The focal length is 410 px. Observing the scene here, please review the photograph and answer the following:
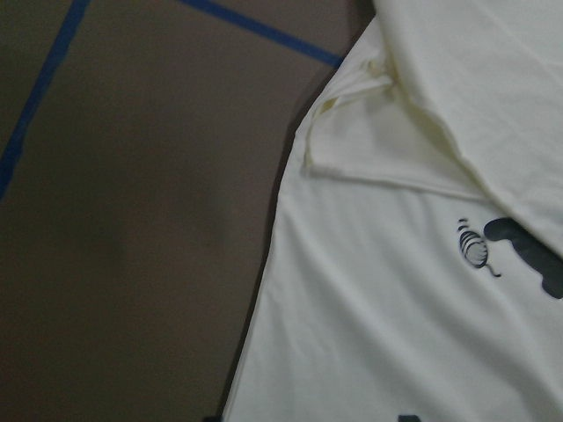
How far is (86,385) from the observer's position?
246 millimetres

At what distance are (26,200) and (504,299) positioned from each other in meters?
0.342

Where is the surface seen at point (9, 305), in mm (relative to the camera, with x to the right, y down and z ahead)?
(-160, 54, 239)

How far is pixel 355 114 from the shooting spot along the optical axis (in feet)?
0.991

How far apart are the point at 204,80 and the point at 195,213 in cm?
9.1

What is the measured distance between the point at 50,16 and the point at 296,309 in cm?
24.8

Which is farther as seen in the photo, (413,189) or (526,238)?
(526,238)

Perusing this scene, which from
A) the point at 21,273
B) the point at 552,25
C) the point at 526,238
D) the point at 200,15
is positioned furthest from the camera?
the point at 552,25

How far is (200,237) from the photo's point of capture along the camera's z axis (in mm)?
268

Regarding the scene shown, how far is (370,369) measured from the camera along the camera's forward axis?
28.3 centimetres

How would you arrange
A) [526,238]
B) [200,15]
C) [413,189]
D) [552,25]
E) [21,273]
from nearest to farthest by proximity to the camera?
1. [21,273]
2. [200,15]
3. [413,189]
4. [526,238]
5. [552,25]

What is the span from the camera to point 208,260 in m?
0.268

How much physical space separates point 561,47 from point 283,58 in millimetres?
253

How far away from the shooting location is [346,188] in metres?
0.295

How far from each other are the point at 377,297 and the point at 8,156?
0.256 metres

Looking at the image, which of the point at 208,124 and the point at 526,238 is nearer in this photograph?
the point at 208,124

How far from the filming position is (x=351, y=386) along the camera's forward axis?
280 millimetres

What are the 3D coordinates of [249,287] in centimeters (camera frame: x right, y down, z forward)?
(-2.2, 5.0, 27.3)

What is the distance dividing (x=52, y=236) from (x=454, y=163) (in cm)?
28.6

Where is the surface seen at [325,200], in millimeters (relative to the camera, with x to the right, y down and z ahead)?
(31, -9, 290)

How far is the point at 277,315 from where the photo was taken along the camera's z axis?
27.6 centimetres

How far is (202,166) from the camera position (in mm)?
272
